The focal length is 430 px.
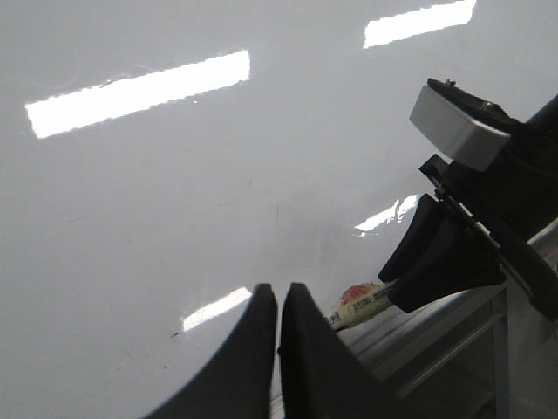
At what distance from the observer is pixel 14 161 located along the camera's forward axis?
0.311 m

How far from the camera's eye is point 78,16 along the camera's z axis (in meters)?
0.371

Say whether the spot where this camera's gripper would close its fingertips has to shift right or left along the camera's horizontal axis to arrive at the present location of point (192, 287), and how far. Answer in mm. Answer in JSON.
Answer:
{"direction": "left", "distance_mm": 66}

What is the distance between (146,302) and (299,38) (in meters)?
0.303

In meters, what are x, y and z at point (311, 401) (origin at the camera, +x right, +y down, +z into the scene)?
(0.005, 0.031, 0.064)

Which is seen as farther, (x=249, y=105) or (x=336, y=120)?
(x=336, y=120)

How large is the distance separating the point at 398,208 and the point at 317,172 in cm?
9.2

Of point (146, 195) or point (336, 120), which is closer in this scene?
point (146, 195)

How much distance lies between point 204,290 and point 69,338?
0.094 meters

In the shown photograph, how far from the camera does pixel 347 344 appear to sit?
0.357 metres

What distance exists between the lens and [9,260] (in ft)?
0.947

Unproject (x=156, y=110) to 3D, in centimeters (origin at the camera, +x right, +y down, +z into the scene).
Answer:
(-10.4, -6.9, 36.6)

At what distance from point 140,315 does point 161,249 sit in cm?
5.0

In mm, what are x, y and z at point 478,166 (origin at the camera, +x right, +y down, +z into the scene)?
(104, -14, 227)

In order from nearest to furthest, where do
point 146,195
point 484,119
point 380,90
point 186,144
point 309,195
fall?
point 484,119 → point 146,195 → point 186,144 → point 309,195 → point 380,90

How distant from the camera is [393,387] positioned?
445mm

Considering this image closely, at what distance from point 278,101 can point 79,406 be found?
0.292m

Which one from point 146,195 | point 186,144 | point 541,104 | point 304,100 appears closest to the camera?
point 146,195

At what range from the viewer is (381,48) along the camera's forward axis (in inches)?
19.42

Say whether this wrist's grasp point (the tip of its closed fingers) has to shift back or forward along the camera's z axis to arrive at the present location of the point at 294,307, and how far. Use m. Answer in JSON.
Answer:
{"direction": "back", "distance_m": 0.020}

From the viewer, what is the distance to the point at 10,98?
0.327 m

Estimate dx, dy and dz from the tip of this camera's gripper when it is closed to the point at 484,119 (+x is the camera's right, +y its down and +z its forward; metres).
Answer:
(0.104, -0.070, 0.103)

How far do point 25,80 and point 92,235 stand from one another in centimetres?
13.4

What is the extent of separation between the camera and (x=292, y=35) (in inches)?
17.77

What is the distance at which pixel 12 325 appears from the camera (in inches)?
10.90

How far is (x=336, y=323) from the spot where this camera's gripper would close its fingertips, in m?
0.210
